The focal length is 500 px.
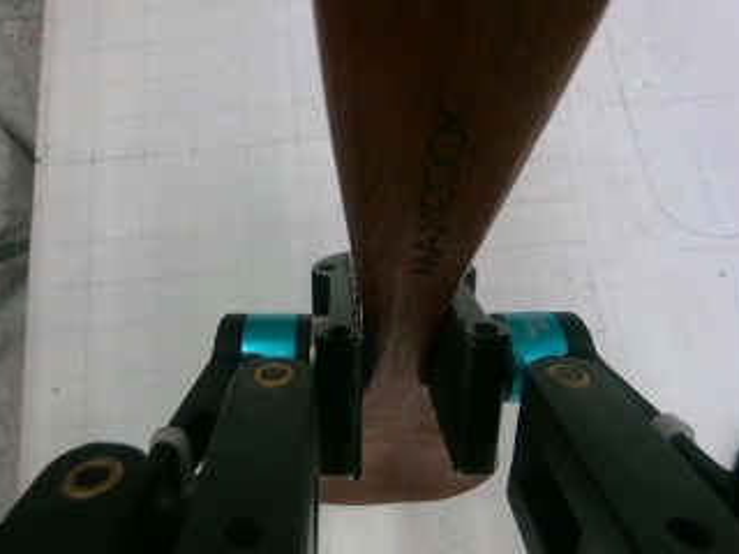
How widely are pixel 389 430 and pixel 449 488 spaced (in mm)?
44

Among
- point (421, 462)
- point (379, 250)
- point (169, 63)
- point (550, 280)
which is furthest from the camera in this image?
point (169, 63)

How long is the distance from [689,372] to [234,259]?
0.191m

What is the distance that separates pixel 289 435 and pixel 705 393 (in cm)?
20.7

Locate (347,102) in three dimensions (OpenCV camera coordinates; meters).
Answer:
(-0.002, -0.016, 0.047)

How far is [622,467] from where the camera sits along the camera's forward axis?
0.180 feet

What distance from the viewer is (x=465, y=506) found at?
19.4 cm

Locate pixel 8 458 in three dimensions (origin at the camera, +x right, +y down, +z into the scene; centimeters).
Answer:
(-20.5, 10.3, 27.0)

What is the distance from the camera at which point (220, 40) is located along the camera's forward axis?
238 millimetres

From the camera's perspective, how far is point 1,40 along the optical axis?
0.322 metres

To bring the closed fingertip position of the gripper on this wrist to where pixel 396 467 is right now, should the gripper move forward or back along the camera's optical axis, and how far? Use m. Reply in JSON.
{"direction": "forward", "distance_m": 0.042}

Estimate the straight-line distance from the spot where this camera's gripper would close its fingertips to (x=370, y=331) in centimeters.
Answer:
2.7

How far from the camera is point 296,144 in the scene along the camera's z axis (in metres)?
0.227

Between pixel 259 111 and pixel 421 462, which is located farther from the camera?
pixel 259 111

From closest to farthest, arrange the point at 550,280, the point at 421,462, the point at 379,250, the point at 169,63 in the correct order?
the point at 379,250 → the point at 421,462 → the point at 550,280 → the point at 169,63

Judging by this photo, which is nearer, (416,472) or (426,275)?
(426,275)

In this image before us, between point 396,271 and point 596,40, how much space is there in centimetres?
22.9

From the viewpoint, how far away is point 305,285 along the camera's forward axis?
21.2 centimetres

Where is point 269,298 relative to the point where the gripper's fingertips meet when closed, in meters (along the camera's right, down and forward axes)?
(-0.044, 0.003, 0.098)

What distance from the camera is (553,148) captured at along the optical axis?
0.751ft

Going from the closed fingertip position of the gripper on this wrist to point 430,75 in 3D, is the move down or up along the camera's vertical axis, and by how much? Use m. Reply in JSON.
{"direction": "up", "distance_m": 0.024}

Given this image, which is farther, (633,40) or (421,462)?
(633,40)

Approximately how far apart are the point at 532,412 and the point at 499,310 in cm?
14.6

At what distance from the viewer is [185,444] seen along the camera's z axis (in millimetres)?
65

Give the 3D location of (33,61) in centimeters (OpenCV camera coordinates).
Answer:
(-22.3, -14.4, 31.7)

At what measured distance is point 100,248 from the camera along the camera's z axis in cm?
21.5
